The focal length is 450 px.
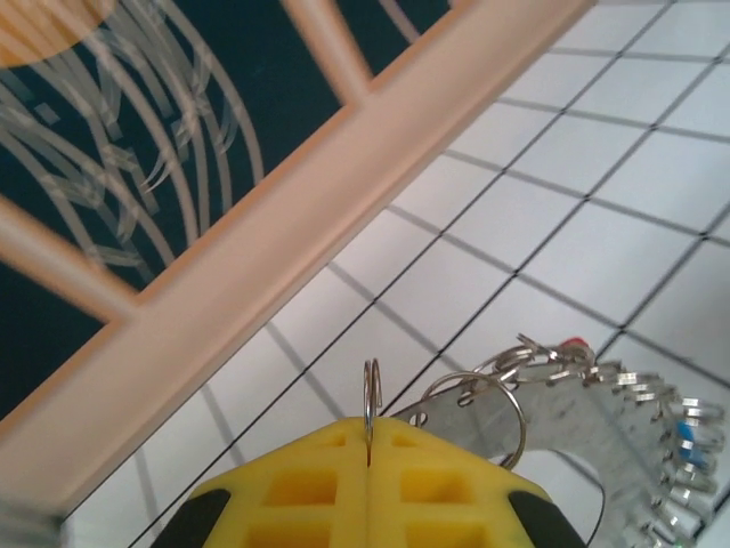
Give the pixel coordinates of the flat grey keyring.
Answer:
[616, 404]

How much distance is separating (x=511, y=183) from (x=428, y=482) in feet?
1.460

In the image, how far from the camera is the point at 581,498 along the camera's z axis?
0.918ft

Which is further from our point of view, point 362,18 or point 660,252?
point 362,18

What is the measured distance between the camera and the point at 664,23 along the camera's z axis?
506 mm

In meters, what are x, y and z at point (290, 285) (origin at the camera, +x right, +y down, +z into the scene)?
(-0.090, 0.012, 0.562)

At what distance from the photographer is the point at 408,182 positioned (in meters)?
0.558

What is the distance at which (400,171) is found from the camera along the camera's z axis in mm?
581

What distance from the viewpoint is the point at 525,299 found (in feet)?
1.256

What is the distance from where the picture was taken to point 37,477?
50.1 cm

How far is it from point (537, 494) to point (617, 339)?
1.014 feet

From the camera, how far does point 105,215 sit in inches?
16.88

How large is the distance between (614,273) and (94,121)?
1.503 ft

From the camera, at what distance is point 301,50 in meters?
0.462

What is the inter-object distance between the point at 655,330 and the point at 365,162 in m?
0.364

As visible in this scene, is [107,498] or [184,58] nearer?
[184,58]

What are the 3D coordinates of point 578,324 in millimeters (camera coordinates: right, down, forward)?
(167, 37, 347)

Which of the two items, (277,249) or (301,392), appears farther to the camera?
(277,249)
